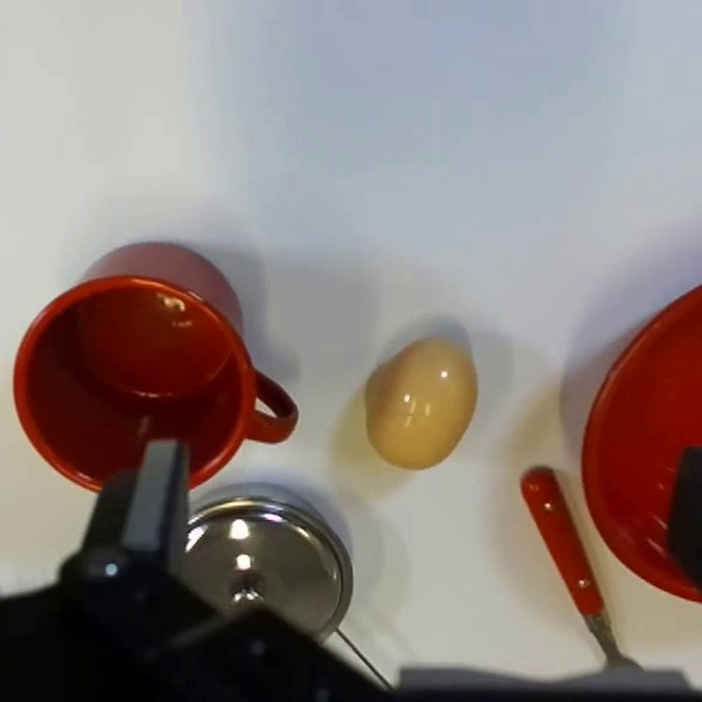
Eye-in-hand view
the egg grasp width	2.3 inches
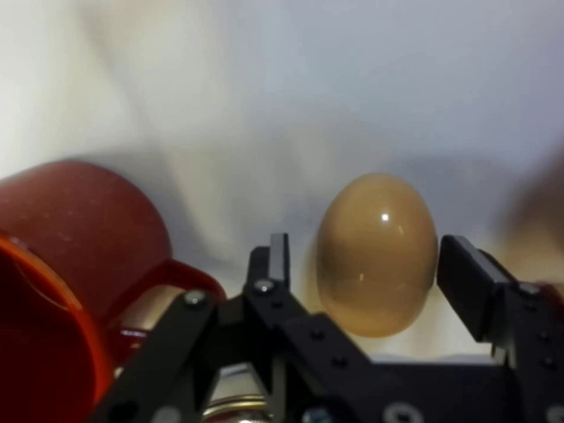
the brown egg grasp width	1.8 inches
